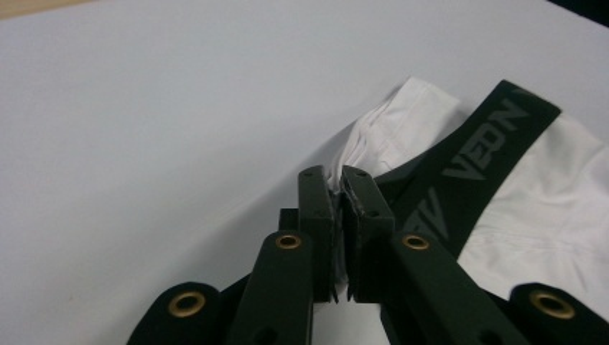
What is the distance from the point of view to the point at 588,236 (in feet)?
0.53

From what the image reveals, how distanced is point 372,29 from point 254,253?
0.23 metres

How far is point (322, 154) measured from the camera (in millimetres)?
176

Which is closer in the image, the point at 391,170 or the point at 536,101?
the point at 391,170

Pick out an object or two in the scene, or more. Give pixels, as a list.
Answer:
- black band (474, 154)

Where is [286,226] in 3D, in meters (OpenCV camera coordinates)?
(-0.005, 0.015, 0.090)

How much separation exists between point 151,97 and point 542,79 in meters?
0.31

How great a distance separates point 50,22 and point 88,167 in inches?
5.32

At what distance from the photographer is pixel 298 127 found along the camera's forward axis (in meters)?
0.19

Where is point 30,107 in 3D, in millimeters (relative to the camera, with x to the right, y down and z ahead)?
(-147, -35, 166)

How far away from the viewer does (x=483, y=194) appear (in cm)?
16.1

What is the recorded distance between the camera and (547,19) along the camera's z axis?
34.9 cm

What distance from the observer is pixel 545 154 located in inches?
7.26

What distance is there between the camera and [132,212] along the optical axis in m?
0.14

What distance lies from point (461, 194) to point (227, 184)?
11.8 centimetres

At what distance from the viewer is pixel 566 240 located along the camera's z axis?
0.16 metres

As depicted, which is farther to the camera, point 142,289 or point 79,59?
point 79,59

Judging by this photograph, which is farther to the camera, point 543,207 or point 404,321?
point 543,207
